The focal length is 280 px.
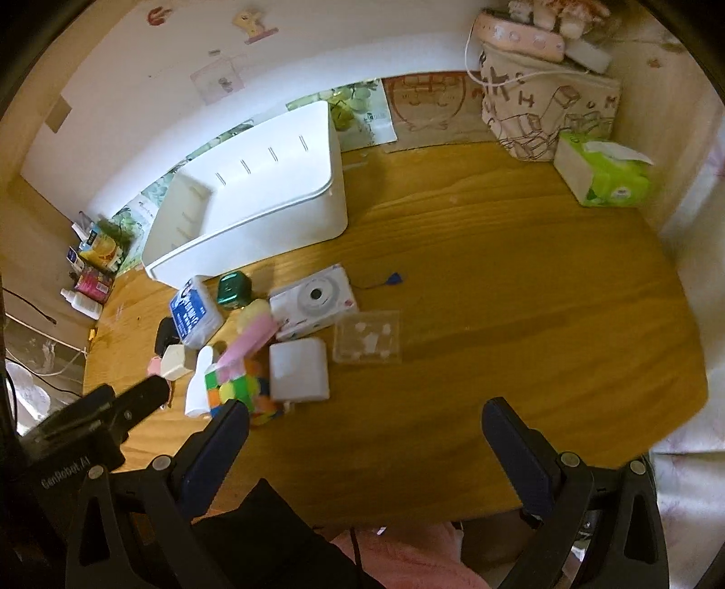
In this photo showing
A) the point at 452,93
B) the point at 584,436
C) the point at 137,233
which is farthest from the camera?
the point at 137,233

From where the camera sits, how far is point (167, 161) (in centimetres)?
36.1

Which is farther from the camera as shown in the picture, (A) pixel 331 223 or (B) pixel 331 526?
(A) pixel 331 223

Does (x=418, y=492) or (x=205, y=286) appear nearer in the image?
(x=418, y=492)

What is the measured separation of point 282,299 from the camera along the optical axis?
0.29 meters

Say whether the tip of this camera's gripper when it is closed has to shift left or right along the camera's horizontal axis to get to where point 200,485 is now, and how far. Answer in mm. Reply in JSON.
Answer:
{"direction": "left", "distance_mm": 53}

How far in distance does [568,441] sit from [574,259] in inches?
7.71

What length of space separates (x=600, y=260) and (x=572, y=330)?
10.9cm

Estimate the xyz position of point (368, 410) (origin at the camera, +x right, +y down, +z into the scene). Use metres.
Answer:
(0.001, 0.082, 0.246)

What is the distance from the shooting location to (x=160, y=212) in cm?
34.1

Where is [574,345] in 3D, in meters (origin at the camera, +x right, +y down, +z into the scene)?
(0.204, 0.026, 0.219)

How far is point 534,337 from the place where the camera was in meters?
0.23

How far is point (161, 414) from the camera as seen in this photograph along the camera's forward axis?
29.7 centimetres

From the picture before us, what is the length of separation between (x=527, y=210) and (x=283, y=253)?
0.31 m

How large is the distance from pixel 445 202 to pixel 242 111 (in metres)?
0.35

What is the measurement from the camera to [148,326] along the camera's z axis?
36.7 centimetres

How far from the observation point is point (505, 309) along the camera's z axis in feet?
0.82

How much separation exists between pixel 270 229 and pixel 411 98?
0.32 meters

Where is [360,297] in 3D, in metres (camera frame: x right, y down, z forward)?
(-0.007, -0.023, 0.289)

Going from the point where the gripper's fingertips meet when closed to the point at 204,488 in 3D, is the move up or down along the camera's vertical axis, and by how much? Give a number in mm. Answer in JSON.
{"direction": "down", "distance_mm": 17}

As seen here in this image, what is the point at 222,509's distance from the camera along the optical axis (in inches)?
9.15

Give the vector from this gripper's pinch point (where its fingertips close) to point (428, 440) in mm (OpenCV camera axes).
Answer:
(53, 69, 95)

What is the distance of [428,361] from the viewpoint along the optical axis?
0.25 m

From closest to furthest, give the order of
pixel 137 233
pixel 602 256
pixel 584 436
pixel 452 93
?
pixel 584 436 < pixel 602 256 < pixel 452 93 < pixel 137 233

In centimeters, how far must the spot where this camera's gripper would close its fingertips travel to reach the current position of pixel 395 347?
13.5

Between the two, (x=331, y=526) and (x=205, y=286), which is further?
(x=205, y=286)

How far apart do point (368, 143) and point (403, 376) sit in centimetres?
36.3
